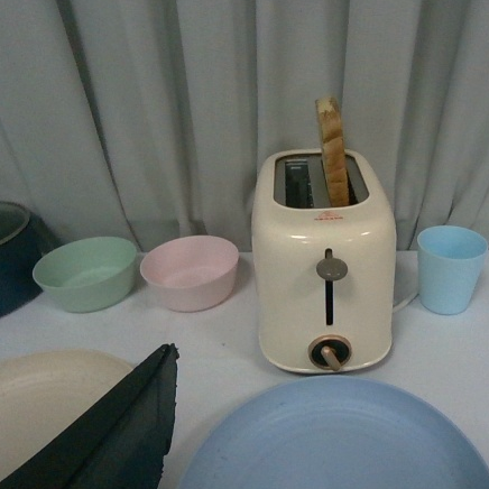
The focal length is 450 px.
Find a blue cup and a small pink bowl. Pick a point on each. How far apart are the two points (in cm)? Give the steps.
Blue cup: pixel (445, 268), depth: about 45.7 cm
Small pink bowl: pixel (188, 271), depth: about 57.2 cm
Difference across the image: about 29.3 cm
Depth difference = 57.2 - 45.7 = 11.5 cm
Straight-line distance = sqrt(difference across the image^2 + depth difference^2) = sqrt(29.3^2 + 11.5^2) = 31.5 cm
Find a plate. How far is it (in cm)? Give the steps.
Pixel: (323, 442)
Opposite edges: (203, 443), (470, 443)
Apparent size = 470 - 203 = 267 px
True size: about 19.8 cm
Depth = focal length * true size / apparent size = 450 * 19.8 / 267 = 33.4 cm
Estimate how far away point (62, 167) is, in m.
0.530
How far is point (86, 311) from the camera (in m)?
0.513
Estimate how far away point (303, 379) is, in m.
0.386
